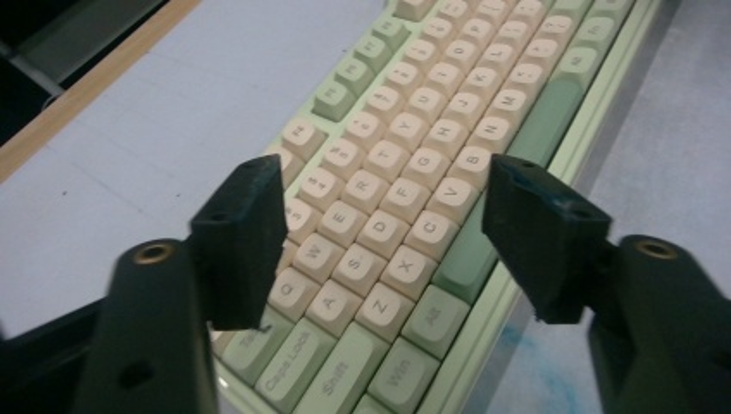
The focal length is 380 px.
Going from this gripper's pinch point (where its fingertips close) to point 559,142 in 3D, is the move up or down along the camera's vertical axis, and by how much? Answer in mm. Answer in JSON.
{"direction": "up", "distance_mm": 25}

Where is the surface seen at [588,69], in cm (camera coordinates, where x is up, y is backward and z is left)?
(6.6, -17.7, -10.6)

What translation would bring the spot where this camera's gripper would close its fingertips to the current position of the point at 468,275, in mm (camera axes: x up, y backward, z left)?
(-30, -34, -34)

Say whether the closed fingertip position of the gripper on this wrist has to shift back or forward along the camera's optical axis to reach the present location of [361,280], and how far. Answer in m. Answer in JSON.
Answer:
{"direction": "forward", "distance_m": 0.043}

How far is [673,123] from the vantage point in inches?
7.18

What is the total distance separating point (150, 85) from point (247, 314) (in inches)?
12.47

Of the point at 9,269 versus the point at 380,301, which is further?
the point at 9,269

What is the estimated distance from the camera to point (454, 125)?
17.7cm

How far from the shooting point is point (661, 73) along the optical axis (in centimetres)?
19.9

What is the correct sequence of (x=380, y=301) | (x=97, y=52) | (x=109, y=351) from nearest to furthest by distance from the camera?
1. (x=109, y=351)
2. (x=380, y=301)
3. (x=97, y=52)

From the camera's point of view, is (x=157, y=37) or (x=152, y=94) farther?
(x=157, y=37)

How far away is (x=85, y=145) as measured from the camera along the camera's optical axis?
0.984 feet

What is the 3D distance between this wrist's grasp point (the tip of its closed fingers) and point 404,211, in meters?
0.056

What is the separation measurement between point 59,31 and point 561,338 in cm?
170.4

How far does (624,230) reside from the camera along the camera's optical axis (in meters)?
0.163

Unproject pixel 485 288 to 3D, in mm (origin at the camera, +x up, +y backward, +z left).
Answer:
(-31, -144, -46)

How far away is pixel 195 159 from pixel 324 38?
0.444 ft

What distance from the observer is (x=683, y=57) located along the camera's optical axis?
7.89 inches

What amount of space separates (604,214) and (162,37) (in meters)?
0.447

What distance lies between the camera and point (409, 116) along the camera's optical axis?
18.5cm

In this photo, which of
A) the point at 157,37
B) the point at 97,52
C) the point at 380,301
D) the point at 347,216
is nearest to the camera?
the point at 380,301

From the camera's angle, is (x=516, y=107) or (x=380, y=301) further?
(x=516, y=107)

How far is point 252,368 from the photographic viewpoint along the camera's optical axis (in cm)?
14.3

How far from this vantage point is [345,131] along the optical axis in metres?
0.187

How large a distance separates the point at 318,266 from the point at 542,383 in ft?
0.324

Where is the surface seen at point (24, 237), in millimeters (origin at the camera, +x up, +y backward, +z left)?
(-21, -262, 241)
